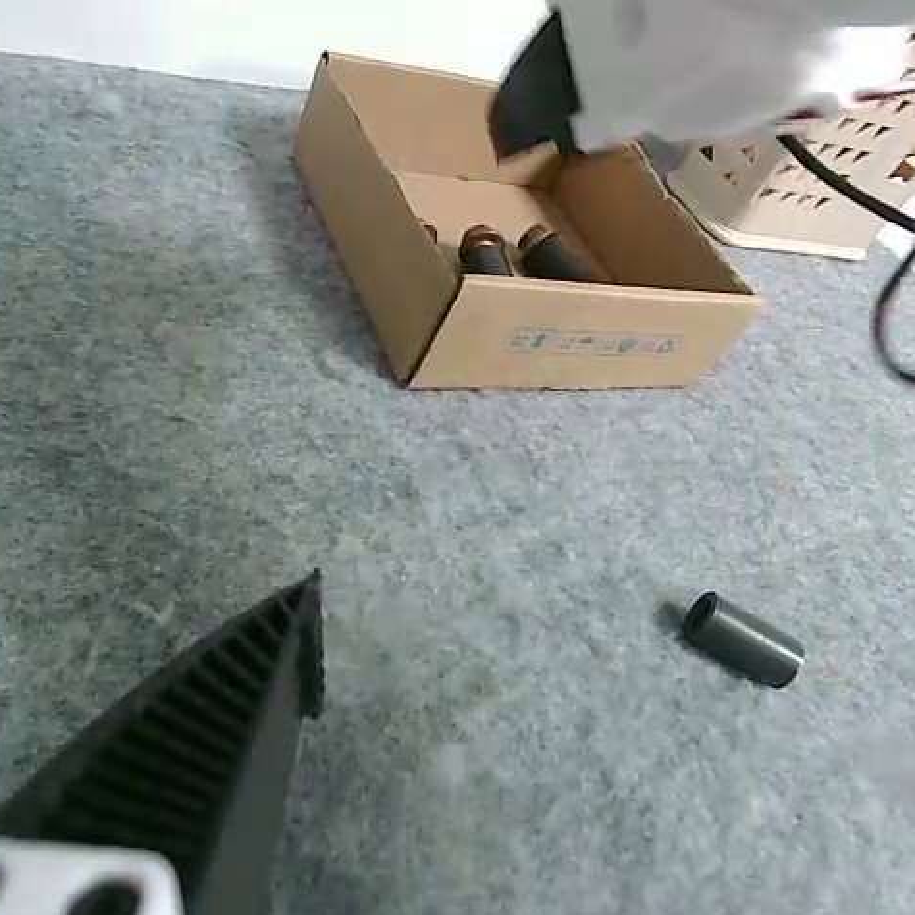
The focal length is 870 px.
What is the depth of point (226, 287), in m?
0.32
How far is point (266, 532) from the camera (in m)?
0.26
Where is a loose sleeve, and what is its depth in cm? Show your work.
Position in the image: (742, 642)
Edge pixels: (728, 667), (756, 616)
Size in the image = √((756 − 728)² + (667 − 616)²) = 58 px
Physical size ≈ 1.9 cm
Depth = focal length × physical size ÷ size in the image = 870 × 1.9 ÷ 58 = 28.5 cm
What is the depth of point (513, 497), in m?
0.30
